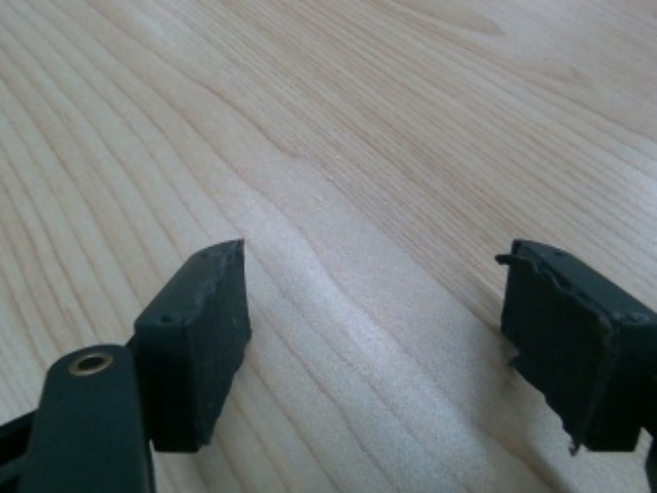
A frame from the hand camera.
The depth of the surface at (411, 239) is 4.7 inches.
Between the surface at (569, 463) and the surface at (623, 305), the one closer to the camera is the surface at (623, 305).
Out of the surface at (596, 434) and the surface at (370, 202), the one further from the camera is the surface at (370, 202).
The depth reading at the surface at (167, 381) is 2.5 inches.
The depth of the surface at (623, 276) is 4.4 inches.
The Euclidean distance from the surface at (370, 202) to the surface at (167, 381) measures 3.1 inches.
